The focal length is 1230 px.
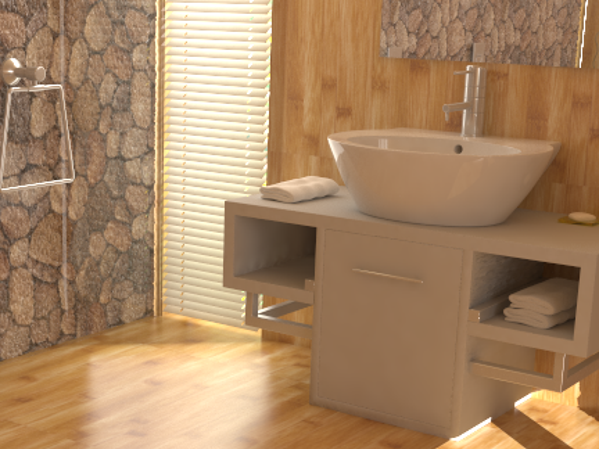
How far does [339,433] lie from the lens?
339 cm

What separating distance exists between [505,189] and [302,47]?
3.33 feet

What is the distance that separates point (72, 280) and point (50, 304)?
0.41ft

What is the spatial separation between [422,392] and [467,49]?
3.43ft

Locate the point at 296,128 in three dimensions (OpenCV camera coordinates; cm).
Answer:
(-1, -32, 411)

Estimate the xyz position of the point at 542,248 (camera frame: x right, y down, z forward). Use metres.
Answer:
(0.61, 0.06, 3.16)

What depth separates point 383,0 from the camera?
3873 mm

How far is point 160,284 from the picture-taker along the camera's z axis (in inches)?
178

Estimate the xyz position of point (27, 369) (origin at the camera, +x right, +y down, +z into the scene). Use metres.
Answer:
(-0.87, 0.46, 3.84)

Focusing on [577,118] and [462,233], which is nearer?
[462,233]

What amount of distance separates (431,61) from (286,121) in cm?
56

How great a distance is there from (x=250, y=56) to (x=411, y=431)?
1562 millimetres

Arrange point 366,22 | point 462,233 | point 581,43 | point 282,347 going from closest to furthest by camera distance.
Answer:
1. point 462,233
2. point 581,43
3. point 366,22
4. point 282,347

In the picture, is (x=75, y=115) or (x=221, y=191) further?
(x=221, y=191)

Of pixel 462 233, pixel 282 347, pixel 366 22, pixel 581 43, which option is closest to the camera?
pixel 462 233

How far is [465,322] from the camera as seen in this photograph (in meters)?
3.31

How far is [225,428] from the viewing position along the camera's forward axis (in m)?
3.38

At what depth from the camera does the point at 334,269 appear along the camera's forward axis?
3.51 metres

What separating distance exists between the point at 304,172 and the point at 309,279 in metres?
0.64

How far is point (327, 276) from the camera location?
3.53 meters

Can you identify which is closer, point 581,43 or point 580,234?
point 580,234

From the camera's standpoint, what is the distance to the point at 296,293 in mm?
3596

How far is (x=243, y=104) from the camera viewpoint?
4.21 metres
